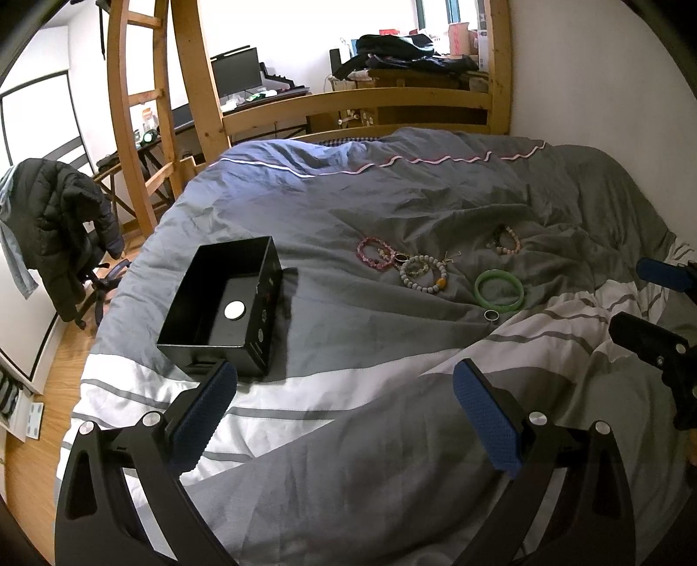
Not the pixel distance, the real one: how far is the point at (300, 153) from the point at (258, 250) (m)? About 0.381 m.
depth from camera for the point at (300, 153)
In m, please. Depth: 0.612 m.
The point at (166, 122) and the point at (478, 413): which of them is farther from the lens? That would be the point at (166, 122).
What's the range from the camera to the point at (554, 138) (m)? I'd estimate 0.614 m.
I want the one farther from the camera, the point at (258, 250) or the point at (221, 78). The point at (221, 78) is further away.
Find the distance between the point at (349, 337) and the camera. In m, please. Around 0.299 m.
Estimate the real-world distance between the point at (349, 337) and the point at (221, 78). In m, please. About 1.974 m, straight-line.
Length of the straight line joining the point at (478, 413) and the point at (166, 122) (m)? That's roughly 0.996 m.
